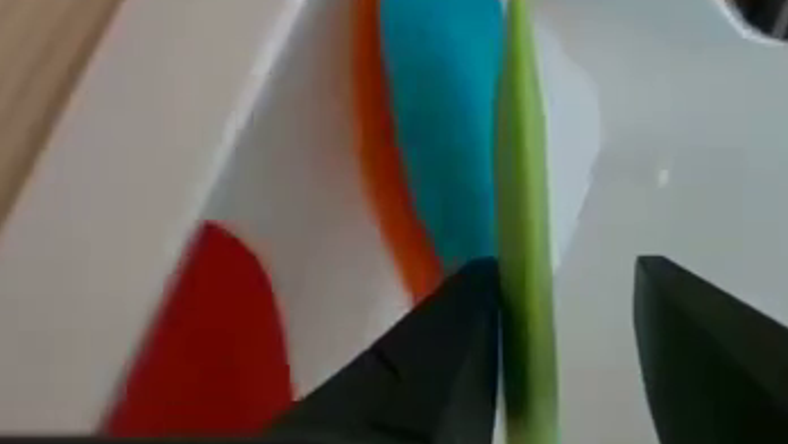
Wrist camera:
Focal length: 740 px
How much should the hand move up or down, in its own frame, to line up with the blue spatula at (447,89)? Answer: up: 2.1 cm
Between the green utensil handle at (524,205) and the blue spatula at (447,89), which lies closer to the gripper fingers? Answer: the green utensil handle
